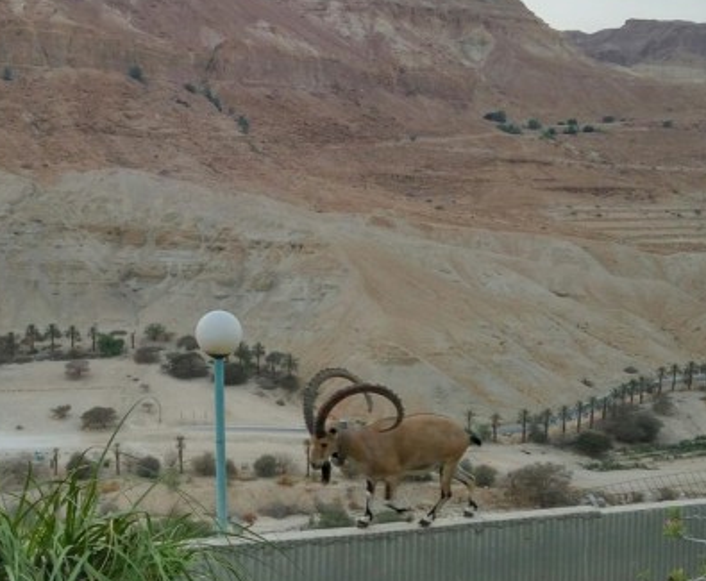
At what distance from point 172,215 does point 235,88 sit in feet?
91.5

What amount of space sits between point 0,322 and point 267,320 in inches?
428

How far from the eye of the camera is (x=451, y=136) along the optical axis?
8048cm

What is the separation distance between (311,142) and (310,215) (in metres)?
21.9

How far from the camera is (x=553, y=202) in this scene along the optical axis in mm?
66383

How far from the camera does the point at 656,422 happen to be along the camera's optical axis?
32.3 m

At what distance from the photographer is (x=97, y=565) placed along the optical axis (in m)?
3.77

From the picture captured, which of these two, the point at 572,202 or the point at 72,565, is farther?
the point at 572,202

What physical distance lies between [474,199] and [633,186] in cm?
1152

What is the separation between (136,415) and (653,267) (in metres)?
33.5

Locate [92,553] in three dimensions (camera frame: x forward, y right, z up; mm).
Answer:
(3786, -975, -982)

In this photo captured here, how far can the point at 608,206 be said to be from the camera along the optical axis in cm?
6716

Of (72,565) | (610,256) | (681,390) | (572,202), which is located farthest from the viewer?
(572,202)

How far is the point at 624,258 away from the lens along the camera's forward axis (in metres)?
55.2

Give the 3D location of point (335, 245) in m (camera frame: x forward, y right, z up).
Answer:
(46.27, -0.81, 1.98)

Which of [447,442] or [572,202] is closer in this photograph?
[447,442]

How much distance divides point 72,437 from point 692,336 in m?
30.5

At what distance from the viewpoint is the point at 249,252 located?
4687cm

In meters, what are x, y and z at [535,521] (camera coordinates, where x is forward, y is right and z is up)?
(8.47, 1.48, -1.88)

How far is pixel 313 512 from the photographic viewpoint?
19.1m

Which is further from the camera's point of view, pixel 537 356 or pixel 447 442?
pixel 537 356

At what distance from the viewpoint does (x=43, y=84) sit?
208 feet

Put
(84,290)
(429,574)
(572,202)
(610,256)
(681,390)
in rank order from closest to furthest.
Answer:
(429,574) → (681,390) → (84,290) → (610,256) → (572,202)
